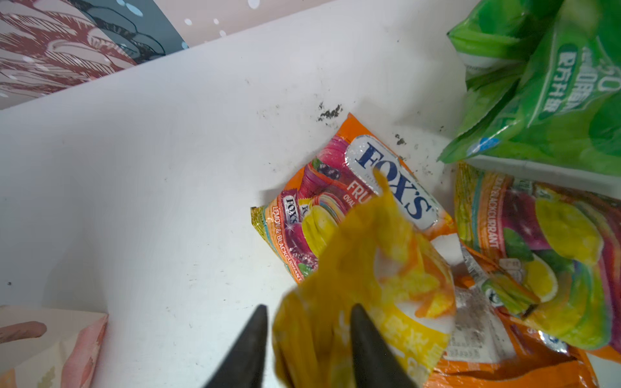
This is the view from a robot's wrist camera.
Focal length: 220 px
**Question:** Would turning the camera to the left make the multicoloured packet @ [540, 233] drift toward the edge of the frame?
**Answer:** yes

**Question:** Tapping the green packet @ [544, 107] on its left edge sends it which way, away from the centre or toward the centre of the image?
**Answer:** away from the centre

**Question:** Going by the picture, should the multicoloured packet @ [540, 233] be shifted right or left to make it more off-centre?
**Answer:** right

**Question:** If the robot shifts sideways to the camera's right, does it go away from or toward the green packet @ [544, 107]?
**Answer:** toward

